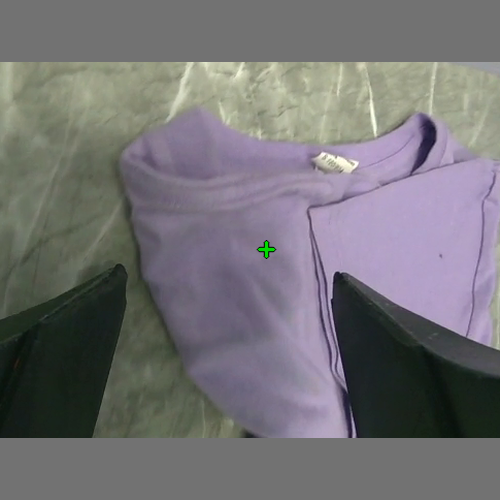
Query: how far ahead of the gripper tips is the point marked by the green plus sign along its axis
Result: 3.1 cm
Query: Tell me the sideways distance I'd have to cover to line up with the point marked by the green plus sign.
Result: Right 1.6 cm
